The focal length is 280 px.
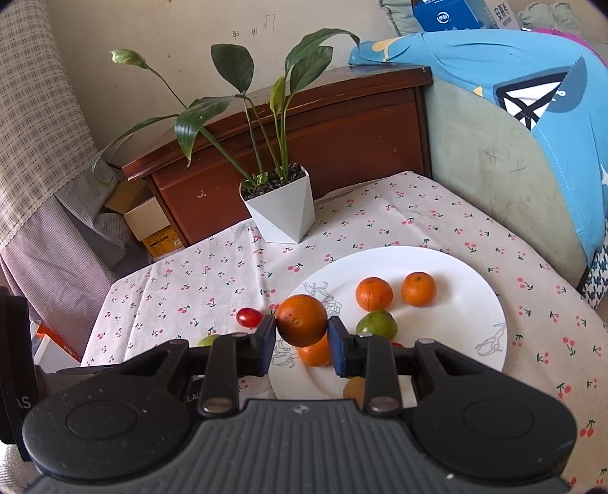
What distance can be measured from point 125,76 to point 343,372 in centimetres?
88.3

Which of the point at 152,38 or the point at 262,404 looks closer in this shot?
the point at 262,404

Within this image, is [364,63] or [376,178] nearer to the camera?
[376,178]

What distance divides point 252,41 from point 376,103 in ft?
1.542

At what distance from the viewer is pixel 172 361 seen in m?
0.073

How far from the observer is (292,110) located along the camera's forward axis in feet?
1.139

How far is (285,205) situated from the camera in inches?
13.62

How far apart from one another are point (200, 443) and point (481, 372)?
0.073 m

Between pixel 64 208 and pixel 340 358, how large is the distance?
0.603m

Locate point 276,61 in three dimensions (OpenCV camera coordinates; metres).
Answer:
(-0.062, -0.522, 0.633)

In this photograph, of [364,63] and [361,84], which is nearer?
[361,84]

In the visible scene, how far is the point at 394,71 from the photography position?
1.090 ft

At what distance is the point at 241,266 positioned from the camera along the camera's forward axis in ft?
1.225

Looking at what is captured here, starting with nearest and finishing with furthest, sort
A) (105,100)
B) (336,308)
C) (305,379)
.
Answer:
(305,379)
(336,308)
(105,100)

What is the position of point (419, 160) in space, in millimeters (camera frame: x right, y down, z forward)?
(207, -165, 441)

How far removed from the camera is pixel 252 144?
37.9cm

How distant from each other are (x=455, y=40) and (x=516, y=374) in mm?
389

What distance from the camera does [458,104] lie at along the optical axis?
312 mm

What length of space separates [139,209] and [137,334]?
313 mm

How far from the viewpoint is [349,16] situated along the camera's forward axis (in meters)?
0.566

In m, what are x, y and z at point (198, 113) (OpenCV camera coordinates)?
(-0.074, -0.105, 0.180)

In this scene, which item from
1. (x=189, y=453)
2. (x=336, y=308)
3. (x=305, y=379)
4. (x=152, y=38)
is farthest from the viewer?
(x=152, y=38)

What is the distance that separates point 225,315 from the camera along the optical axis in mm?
308
